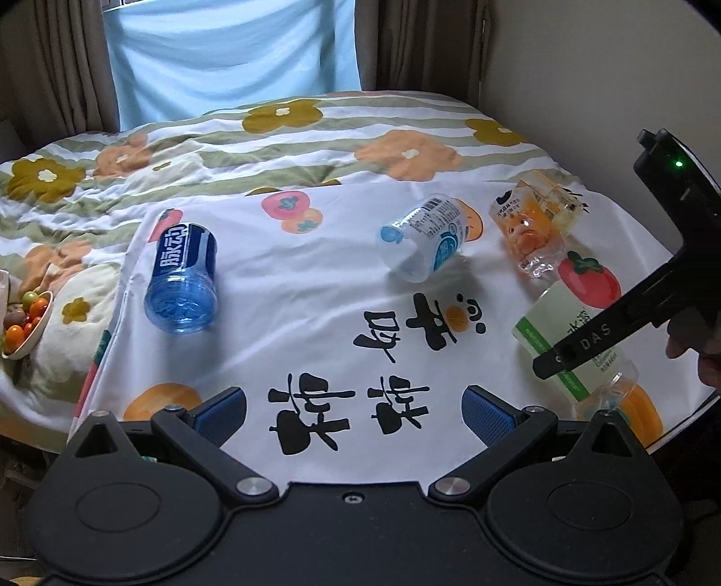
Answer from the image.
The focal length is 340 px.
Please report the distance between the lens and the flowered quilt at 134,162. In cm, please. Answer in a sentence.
From the look of it, the flowered quilt at 134,162 is 84.3 cm from the camera.

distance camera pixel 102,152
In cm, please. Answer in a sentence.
The distance between the camera and pixel 102,152 comes out to 88.1 cm.

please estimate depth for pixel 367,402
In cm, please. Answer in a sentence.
Seen from the camera, pixel 367,402 lies at a depth of 24.4 cm.

